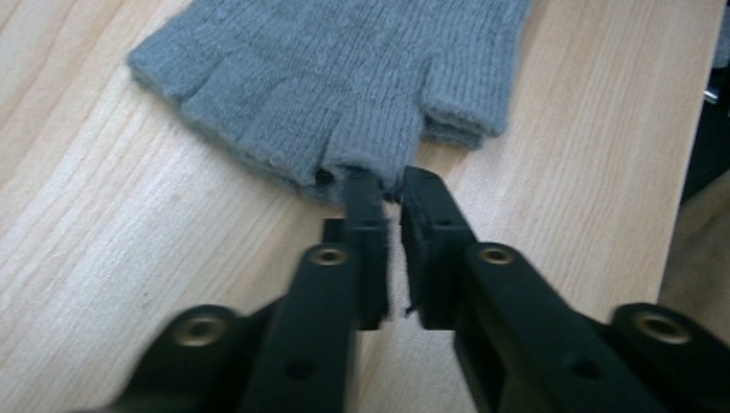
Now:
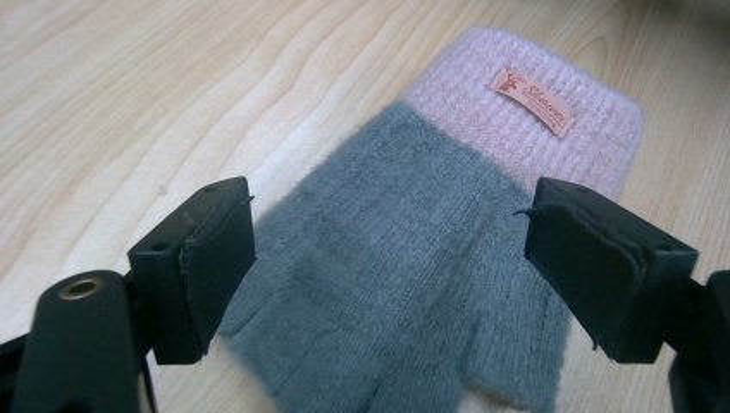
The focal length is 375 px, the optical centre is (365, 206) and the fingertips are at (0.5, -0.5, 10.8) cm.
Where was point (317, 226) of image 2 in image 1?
out of view
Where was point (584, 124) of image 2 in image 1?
out of view
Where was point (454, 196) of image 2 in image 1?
out of view
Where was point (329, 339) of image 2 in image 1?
[285, 85]
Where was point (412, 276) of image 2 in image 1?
[359, 15]
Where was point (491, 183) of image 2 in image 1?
out of view
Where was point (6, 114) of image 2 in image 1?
out of view
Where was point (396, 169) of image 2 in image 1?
out of view
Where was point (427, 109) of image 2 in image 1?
out of view
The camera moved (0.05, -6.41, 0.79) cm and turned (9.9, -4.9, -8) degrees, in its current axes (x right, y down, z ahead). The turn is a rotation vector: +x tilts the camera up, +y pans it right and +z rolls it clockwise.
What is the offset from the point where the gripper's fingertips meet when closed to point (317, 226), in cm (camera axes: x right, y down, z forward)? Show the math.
In image 1: out of view, so can't triangulate
Depth ≈ 13.8 cm
Right of the camera = (x − centre x) × depth ÷ focal length = (317 − 365) × 13.8 ÷ 375 = -1.8 cm
Down from the camera = (y − centre y) × depth ÷ focal length = (226 − 206) × 13.8 ÷ 375 = 0.7 cm
From the fingertips = (right, down, depth) − fingertips = (-1.8, 0.7, 13.8) − (0.5, -0.5, 10.8) = (-2.3, 1.2, 3.0) cm
Between the fingers? no
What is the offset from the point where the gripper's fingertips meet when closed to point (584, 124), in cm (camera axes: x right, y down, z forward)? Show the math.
In image 1: out of view, so can't triangulate
Depth ≈ 13.3 cm
Right of the camera = (x − centre x) × depth ÷ focal length = (584 − 365) × 13.3 ÷ 375 = 7.8 cm
Down from the camera = (y − centre y) × depth ÷ focal length = (124 − 206) × 13.3 ÷ 375 = -2.9 cm
From the fingertips = (right, down, depth) − fingertips = (7.8, -2.9, 13.3) − (0.5, -0.5, 10.8) = (7.3, -2.4, 2.5) cm
Between the fingers? no
